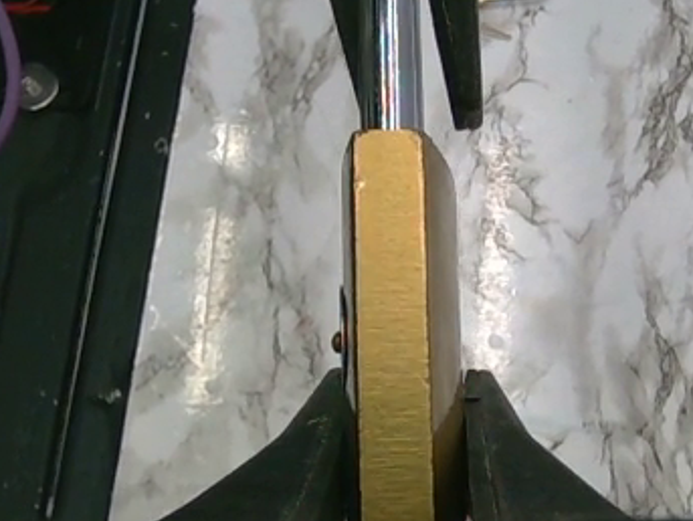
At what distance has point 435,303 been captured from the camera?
0.099 metres

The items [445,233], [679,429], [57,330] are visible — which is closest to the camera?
[445,233]

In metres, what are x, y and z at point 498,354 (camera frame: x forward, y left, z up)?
(0.453, -0.088, -0.055)

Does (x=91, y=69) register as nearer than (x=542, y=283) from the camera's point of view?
No

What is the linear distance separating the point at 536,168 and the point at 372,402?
0.408 metres

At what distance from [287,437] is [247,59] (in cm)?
43.0

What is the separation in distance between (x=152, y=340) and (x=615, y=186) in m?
0.290

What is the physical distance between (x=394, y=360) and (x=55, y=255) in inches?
16.83

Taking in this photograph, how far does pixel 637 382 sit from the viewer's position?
1.455ft

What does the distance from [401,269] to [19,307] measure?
0.429 meters

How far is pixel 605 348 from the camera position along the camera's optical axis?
45.0 centimetres

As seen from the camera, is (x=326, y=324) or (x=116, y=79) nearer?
(x=326, y=324)

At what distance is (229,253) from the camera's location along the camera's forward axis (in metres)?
0.480

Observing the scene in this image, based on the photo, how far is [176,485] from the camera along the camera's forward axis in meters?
0.447

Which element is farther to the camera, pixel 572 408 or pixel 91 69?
pixel 91 69

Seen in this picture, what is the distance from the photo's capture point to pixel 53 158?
1.644 feet

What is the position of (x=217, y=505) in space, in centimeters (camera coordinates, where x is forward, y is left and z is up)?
(8.8, 1.4, -2.7)

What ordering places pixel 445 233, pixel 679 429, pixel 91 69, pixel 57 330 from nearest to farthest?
pixel 445 233 < pixel 679 429 < pixel 57 330 < pixel 91 69

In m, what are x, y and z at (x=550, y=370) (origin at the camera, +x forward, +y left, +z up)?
(0.449, -0.119, -0.064)

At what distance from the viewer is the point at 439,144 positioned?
0.490m

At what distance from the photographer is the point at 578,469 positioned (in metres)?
0.434

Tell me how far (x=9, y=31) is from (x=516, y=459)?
1.527 feet

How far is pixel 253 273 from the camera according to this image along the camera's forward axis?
1.560ft
